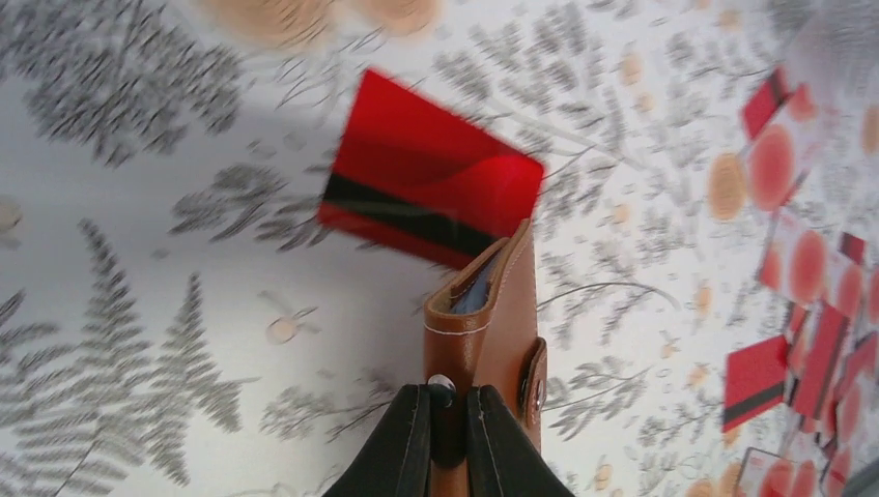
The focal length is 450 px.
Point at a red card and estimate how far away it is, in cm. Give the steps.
Pixel: (434, 186)
Opposite edges: (410, 252), (457, 117)
Span in pixels = √((457 - 410)² + (252 - 117)²) = 143 px
True span ≈ 5.2 cm
Depth = focal length × true span / span in pixels = 450 × 5.2 / 143 = 16.4 cm
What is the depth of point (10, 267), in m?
0.106
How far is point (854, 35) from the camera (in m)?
0.323
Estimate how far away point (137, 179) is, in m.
0.117
